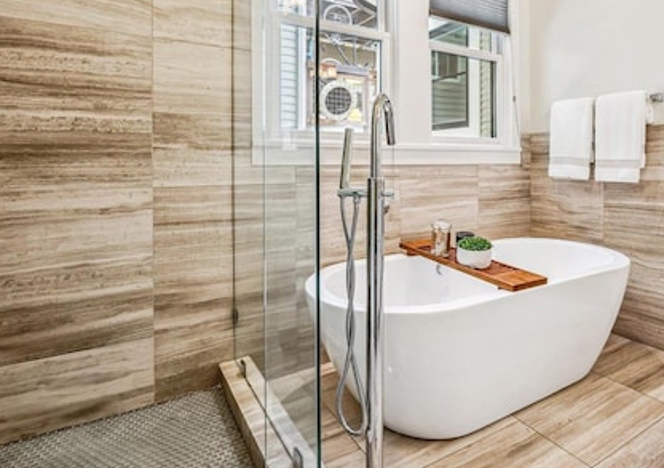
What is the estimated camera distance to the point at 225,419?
1746mm

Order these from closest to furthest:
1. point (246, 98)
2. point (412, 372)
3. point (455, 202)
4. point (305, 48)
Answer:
point (305, 48), point (412, 372), point (246, 98), point (455, 202)

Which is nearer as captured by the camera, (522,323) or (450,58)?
(522,323)

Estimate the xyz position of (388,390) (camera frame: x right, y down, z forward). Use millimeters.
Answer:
(202, 513, 1476)

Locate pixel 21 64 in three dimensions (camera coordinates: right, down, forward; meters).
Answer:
(-1.06, -0.60, 1.58)

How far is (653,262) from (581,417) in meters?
1.01

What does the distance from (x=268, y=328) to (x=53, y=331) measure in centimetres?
82

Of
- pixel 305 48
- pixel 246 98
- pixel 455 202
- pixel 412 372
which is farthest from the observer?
pixel 455 202

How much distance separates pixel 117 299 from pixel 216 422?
1.98ft

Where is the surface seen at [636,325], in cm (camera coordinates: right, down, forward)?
(162, 48, 212)

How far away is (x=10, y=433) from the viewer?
173 centimetres

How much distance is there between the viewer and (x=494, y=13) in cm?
246

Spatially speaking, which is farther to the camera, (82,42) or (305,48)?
(82,42)

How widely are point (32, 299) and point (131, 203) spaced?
1.47 ft

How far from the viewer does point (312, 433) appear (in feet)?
3.68

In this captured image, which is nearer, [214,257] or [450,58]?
[214,257]

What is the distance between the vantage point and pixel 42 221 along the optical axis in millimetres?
1678

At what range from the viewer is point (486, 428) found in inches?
61.0

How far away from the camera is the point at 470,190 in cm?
245

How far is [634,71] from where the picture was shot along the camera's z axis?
1.98 meters

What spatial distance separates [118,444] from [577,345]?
173cm

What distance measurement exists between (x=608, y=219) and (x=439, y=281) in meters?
1.05

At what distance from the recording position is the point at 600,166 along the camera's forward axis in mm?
2100
